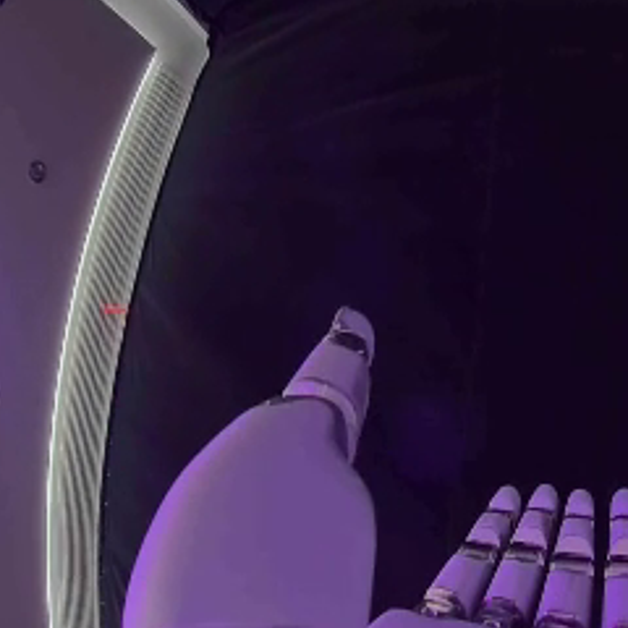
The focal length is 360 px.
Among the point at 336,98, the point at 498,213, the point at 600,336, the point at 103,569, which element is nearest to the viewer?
the point at 600,336

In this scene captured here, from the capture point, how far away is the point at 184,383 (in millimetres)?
1038

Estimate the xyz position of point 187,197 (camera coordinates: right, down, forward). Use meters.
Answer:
(-0.458, -0.340, 1.259)

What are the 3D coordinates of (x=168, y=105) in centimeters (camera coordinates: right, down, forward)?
(-64.6, -72.8, 145.6)

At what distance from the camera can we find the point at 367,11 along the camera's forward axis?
920mm

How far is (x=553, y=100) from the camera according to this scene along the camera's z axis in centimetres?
54.5

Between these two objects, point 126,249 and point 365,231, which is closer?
point 365,231

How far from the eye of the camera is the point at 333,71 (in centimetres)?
93.1

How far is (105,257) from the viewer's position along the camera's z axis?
4.368 ft

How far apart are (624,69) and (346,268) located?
656 mm

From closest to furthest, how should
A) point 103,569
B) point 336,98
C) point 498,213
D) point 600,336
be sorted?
1. point 600,336
2. point 498,213
3. point 336,98
4. point 103,569

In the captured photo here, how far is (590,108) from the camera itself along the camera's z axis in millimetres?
498

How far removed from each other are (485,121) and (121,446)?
142.5cm

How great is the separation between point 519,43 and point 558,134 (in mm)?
224

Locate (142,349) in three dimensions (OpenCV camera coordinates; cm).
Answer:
(-63.0, 7.9, 125.5)

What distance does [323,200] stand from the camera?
83.2 centimetres

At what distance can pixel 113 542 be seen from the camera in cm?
122.3

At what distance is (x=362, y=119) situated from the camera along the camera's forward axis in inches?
32.33

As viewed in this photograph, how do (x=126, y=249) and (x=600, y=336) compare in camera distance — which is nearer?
(x=600, y=336)

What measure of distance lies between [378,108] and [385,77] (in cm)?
8.1

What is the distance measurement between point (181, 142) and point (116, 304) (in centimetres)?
56.6

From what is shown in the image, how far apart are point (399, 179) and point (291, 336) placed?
0.352m

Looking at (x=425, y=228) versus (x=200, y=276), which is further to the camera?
(x=200, y=276)
